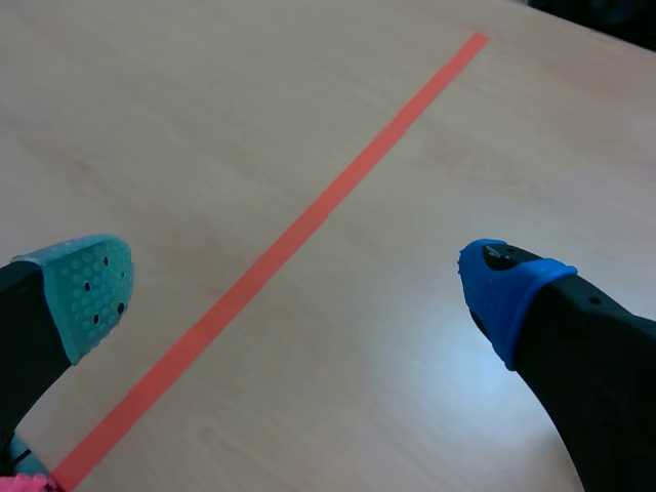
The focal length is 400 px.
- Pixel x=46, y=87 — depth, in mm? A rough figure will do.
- ~447 millimeters
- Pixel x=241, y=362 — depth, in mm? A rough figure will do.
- ~298 millimeters
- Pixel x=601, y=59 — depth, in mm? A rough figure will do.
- ~481 millimeters
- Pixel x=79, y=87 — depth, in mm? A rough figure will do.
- ~446 millimeters
